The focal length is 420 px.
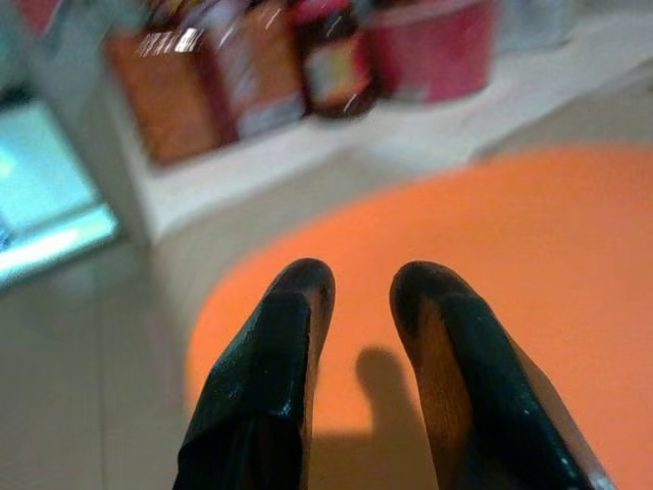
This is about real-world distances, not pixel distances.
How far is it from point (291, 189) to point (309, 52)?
13.3 centimetres

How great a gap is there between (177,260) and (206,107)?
17.7 cm

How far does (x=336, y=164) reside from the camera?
366mm

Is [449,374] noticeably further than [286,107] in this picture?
No

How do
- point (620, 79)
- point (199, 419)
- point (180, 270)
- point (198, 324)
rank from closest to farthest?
point (199, 419)
point (198, 324)
point (180, 270)
point (620, 79)

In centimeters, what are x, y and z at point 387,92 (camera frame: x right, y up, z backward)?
(5.5, 14.8, -39.9)

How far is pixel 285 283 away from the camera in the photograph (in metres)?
0.086

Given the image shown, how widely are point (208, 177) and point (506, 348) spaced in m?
0.389

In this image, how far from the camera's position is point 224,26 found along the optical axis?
0.370 meters

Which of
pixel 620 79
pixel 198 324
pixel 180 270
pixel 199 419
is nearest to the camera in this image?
pixel 199 419

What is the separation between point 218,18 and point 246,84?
60 mm

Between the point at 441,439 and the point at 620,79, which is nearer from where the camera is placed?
the point at 441,439

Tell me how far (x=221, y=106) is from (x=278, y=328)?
37.5 cm

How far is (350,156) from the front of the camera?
373mm

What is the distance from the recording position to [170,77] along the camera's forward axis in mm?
371

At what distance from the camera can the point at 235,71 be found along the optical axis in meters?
0.390

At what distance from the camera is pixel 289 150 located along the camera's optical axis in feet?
1.356

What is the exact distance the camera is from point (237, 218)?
32.5cm

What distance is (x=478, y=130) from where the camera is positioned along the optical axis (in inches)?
14.24

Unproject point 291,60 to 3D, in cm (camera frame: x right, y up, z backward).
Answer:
(-3.8, 18.1, -40.3)

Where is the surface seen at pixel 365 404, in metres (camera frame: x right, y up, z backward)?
(0.011, -0.049, -0.127)

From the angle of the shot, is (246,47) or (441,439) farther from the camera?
(246,47)

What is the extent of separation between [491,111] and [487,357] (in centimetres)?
37.9
